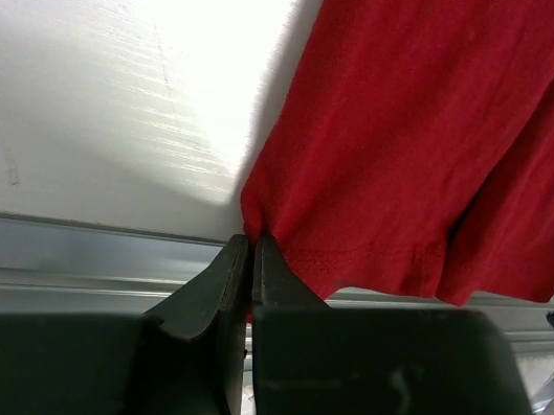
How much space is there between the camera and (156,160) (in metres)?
0.12

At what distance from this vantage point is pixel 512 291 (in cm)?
24.4

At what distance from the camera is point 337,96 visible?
12.6 cm

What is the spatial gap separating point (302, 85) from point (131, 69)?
0.05 meters

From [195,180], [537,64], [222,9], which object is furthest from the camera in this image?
[537,64]

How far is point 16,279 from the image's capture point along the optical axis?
0.12 meters

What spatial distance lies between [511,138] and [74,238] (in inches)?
6.86

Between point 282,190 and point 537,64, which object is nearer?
point 282,190

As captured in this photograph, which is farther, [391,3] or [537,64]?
[537,64]

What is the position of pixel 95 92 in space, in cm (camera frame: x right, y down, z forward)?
(-4.8, -3.0, 10.5)

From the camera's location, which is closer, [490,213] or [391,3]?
[391,3]

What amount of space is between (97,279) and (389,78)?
11.8 cm

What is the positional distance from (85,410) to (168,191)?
10.0cm

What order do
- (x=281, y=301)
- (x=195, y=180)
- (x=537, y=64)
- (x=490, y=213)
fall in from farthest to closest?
1. (x=490, y=213)
2. (x=537, y=64)
3. (x=195, y=180)
4. (x=281, y=301)

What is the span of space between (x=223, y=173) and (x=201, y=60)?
0.04 metres

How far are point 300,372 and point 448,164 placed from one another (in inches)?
6.12

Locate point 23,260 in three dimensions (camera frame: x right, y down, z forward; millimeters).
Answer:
(-78, 16, 122)

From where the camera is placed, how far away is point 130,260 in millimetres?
137

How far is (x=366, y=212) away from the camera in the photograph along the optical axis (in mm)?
154

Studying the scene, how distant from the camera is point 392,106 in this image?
0.14 m

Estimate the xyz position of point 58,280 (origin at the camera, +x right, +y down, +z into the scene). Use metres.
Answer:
(-0.071, 0.024, 0.130)

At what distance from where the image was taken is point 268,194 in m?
0.14

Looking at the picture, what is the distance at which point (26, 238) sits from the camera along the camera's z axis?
0.389 ft
